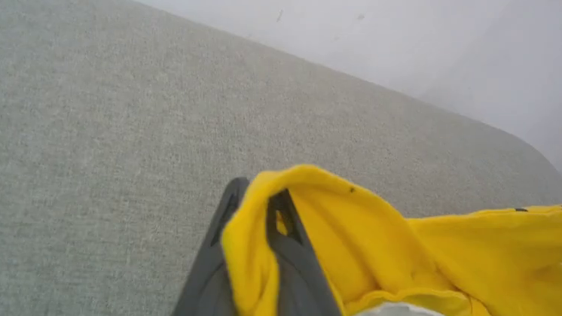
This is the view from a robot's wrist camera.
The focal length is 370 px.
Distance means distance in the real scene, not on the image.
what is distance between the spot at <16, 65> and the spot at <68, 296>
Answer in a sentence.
Taking depth into account, the spot at <16, 65> and the spot at <68, 296> are 0.182 meters apart.
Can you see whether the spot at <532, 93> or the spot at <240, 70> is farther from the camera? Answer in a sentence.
Comparing how far the spot at <532, 93> and the spot at <240, 70> are from the camera, the farther is the spot at <532, 93>.
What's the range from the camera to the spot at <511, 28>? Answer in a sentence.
From the lens, the spot at <511, 28> is about 0.646 meters away.
